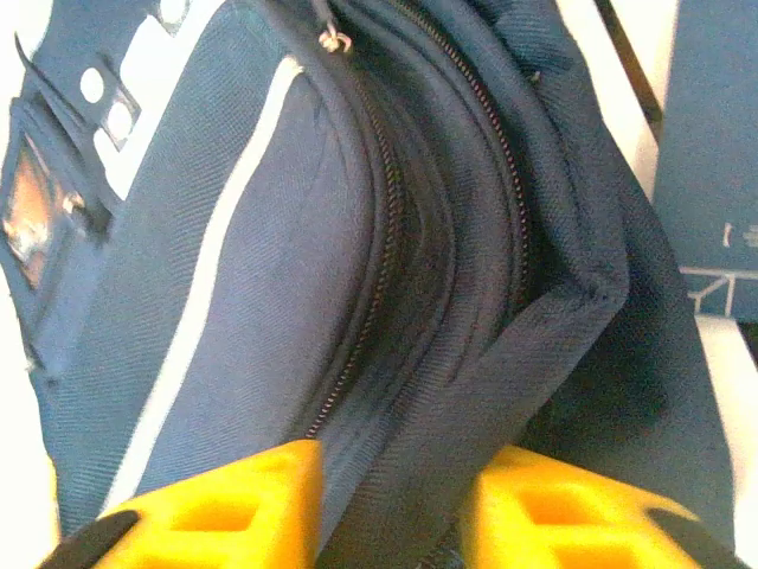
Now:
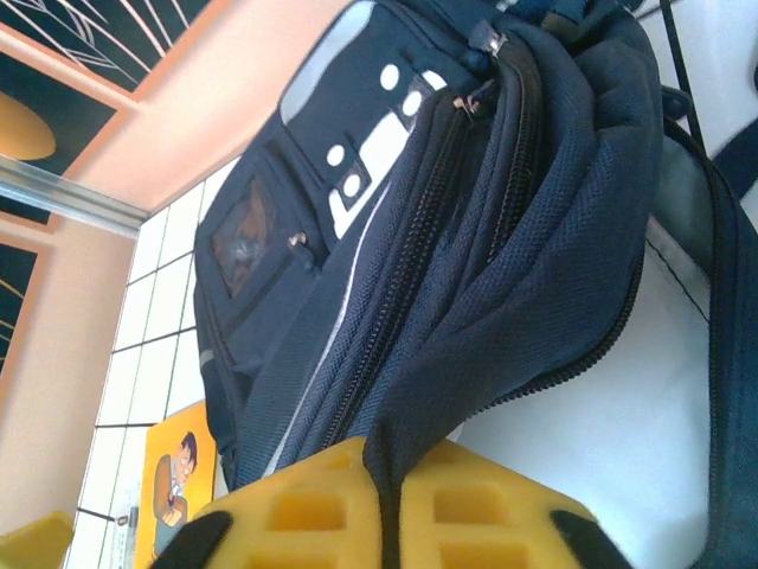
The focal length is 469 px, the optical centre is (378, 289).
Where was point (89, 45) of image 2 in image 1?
out of view
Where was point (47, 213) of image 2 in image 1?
out of view
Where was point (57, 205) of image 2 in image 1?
out of view
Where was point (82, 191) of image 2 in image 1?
out of view
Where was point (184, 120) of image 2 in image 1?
out of view
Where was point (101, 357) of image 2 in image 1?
out of view
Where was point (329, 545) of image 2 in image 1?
on the gripper
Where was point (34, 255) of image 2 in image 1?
out of view
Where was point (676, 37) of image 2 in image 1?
out of view
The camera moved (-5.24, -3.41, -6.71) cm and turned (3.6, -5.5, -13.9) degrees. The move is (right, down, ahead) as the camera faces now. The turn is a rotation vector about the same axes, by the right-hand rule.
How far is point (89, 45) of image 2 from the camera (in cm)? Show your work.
Match in image 1: out of view, so can't triangulate
Depth by eye ≈ 44.7 cm
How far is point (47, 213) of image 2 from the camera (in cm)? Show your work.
Match in image 1: out of view, so can't triangulate
Depth by eye ≈ 68.0 cm
